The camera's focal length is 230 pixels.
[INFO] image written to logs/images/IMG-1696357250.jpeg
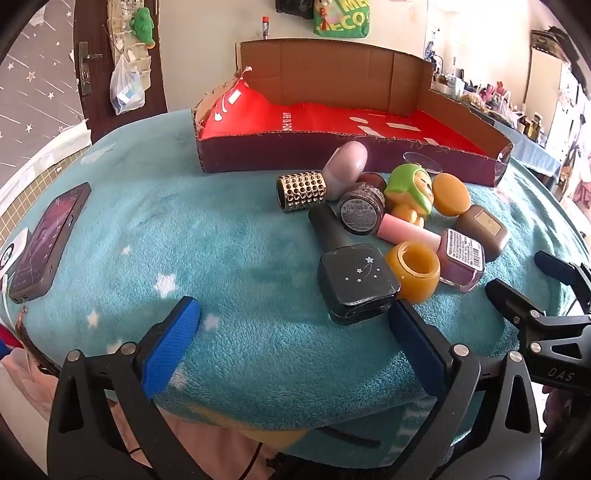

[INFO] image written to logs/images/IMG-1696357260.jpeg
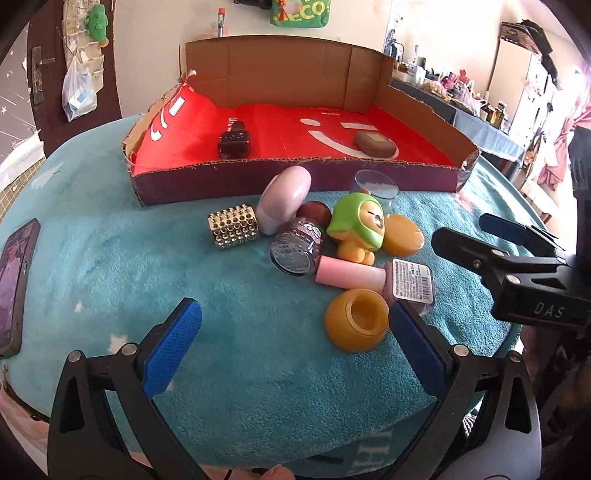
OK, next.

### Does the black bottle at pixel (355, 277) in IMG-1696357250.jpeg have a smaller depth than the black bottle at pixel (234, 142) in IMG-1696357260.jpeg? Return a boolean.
true

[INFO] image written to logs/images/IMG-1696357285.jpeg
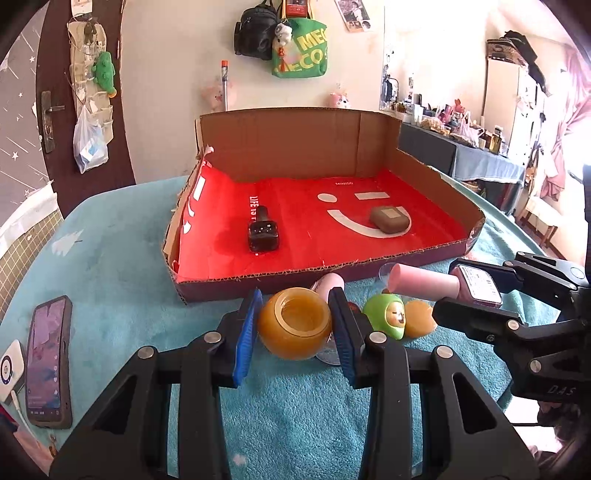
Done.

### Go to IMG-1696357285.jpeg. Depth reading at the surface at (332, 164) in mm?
417

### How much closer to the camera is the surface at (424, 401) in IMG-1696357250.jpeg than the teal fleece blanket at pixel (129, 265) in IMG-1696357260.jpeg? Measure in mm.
59

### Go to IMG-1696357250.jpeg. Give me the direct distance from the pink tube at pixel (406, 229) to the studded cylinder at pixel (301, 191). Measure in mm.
74

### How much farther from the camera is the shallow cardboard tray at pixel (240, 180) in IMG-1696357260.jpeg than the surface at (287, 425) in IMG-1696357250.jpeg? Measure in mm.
100

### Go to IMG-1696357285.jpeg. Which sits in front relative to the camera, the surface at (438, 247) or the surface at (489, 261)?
surface at (438, 247)

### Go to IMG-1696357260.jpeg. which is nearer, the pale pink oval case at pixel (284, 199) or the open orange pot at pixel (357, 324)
open orange pot

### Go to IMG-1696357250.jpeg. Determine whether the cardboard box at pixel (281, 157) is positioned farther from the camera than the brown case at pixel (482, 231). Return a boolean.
true

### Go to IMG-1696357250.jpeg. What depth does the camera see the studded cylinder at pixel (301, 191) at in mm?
150

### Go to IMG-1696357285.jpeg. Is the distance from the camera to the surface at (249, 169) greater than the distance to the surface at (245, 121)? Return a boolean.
true

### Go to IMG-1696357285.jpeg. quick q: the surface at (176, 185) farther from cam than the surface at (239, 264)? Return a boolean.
true

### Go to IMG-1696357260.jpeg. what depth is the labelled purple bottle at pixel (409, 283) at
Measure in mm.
124

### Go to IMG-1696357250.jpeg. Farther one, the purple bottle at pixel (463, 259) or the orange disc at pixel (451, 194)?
orange disc

